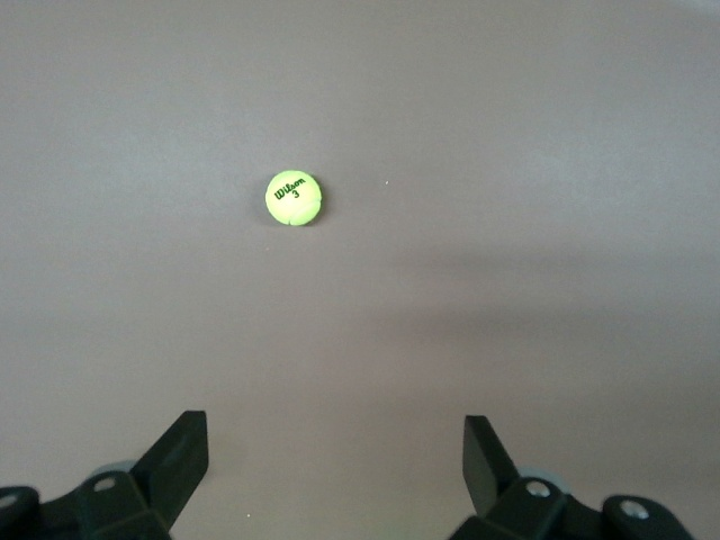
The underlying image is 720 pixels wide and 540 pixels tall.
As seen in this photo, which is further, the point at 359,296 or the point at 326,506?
the point at 326,506

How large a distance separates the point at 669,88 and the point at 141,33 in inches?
27.32

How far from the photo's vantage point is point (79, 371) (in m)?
0.61

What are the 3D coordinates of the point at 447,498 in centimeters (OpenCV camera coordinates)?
(12.8, 34.3, 66.3)

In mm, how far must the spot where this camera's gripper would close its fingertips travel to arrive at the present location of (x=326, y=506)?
575

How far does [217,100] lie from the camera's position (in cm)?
56.1

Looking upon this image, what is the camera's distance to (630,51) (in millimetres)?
569

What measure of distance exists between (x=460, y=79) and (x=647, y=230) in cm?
33.6

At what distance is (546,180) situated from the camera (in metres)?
0.59

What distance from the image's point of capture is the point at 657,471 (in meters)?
0.67

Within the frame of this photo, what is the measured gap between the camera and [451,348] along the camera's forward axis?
62.5 cm

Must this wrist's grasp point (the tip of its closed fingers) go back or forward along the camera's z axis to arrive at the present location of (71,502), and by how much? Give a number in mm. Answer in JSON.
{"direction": "back", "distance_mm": 58}

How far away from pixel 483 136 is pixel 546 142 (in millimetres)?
87

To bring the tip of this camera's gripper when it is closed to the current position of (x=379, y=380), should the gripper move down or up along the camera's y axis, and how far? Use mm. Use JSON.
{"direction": "down", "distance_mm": 91}

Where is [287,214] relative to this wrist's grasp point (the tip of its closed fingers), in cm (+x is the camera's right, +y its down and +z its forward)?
(-8.2, -13.6, 36.8)

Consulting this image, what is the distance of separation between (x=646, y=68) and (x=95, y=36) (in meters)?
0.71

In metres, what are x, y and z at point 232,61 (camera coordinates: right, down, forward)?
(-0.168, -0.273, 0.554)

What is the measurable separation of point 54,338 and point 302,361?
34.6 centimetres

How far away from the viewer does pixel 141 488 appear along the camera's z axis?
4.49 inches

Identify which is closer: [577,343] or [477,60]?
[477,60]

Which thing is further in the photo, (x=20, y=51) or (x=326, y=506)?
(x=326, y=506)

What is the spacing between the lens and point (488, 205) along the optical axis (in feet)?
1.95

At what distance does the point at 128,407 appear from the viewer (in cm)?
62.4

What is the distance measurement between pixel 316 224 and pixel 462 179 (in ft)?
0.68

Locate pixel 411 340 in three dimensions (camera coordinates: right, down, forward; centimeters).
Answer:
(6.8, 9.3, 62.1)
